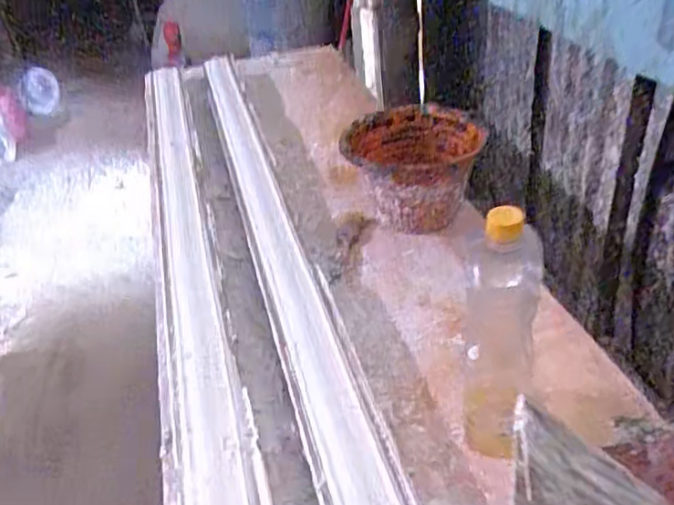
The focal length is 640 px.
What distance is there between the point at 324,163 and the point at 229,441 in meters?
0.87

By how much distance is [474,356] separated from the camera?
27.00 inches

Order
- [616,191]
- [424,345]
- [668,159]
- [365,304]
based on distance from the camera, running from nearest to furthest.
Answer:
1. [424,345]
2. [365,304]
3. [668,159]
4. [616,191]

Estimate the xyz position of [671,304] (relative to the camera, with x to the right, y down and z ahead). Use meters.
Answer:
(0.720, 0.111, 1.382)

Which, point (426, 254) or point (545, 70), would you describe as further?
point (545, 70)

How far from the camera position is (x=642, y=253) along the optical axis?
1439mm

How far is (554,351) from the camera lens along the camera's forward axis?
0.90m

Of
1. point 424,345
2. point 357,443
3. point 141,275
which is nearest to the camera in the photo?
point 357,443

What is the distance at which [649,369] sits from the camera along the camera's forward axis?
1429 mm

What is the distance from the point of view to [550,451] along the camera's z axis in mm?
465

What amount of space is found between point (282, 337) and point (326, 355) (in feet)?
0.24

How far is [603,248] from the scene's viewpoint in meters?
1.56

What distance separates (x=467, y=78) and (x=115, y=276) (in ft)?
5.38

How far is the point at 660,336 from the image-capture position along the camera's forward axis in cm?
141.2

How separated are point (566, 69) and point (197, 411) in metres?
1.26

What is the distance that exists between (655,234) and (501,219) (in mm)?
921

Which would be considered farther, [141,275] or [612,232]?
[141,275]

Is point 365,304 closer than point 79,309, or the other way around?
point 365,304

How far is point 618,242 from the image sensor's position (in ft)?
4.95

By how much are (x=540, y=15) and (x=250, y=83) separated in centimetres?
75.6

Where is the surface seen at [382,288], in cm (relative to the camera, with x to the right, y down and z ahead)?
(7.5, 5.9, 105.3)

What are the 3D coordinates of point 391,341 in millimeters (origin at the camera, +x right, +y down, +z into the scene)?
(80, 130, 933)

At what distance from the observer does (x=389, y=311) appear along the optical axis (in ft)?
3.29
